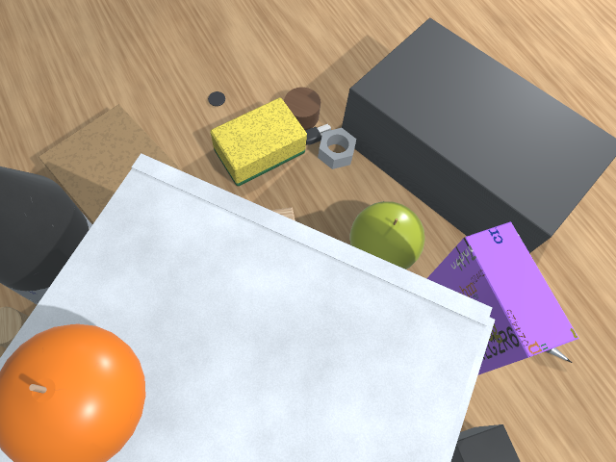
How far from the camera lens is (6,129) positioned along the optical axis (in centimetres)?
56.8

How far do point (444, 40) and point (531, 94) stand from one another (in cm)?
10.7

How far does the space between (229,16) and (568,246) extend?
500mm

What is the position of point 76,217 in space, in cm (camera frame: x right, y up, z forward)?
(-16.3, 1.0, 34.1)

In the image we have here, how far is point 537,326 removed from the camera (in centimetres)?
32.3

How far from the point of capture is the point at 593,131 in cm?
50.4

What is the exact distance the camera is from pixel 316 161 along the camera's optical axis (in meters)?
0.576

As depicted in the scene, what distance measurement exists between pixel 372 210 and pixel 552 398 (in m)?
0.247

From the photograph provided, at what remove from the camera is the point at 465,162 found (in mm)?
482

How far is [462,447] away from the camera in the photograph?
40.4cm

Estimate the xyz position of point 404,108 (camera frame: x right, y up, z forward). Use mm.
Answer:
(96, 123, 503)

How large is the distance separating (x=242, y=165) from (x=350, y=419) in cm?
32.6

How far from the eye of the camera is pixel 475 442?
1.333 feet

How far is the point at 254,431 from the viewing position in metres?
0.253

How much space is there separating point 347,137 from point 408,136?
8.9 cm

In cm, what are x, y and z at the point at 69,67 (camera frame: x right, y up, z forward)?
(-30.0, 20.6, 60.9)

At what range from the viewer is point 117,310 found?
0.897 feet
